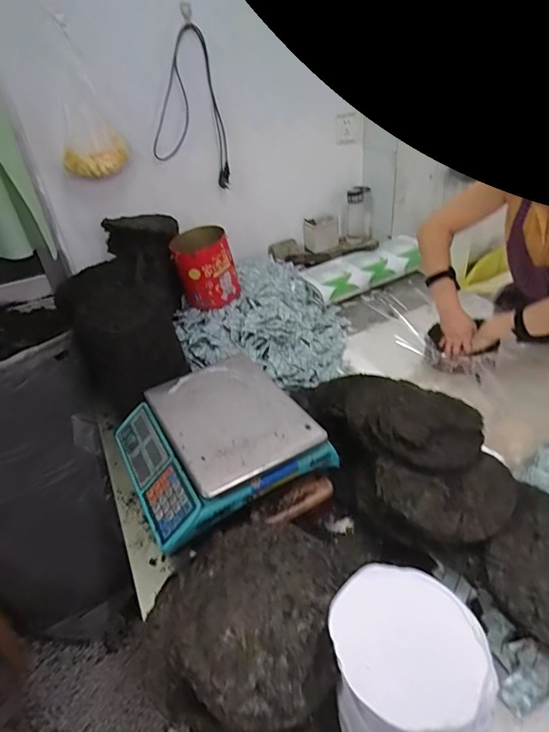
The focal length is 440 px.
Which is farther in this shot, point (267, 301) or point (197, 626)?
point (267, 301)

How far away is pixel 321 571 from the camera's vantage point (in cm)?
56.3

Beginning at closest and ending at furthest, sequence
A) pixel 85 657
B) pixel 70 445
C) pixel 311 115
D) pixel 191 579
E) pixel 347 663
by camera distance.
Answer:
pixel 347 663, pixel 191 579, pixel 70 445, pixel 85 657, pixel 311 115

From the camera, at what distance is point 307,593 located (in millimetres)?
530

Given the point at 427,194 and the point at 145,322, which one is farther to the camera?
the point at 427,194

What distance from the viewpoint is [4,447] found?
1.04 meters

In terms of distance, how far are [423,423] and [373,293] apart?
0.75 metres

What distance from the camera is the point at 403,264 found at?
4.853ft

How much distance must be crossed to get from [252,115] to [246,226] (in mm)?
336

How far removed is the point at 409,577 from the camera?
0.47 m

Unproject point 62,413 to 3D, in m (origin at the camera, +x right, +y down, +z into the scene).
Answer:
(-0.497, 0.111, 1.044)

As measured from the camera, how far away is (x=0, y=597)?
1232 mm

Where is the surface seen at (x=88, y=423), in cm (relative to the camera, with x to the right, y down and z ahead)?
(-46.3, 14.3, 110.6)

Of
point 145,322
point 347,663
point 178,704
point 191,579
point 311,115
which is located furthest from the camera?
point 311,115

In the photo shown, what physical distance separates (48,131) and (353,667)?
126.4 centimetres

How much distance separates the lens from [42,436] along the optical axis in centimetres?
104.6

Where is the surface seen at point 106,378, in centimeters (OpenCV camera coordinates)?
(-38.2, 2.7, 101.3)

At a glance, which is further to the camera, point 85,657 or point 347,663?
point 85,657

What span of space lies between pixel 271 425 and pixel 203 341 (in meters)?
0.48

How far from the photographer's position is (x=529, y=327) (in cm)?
96.3

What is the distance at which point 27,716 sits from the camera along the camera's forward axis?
1.15m

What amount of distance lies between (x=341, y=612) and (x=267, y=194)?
137.3 cm

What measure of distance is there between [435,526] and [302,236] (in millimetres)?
1251
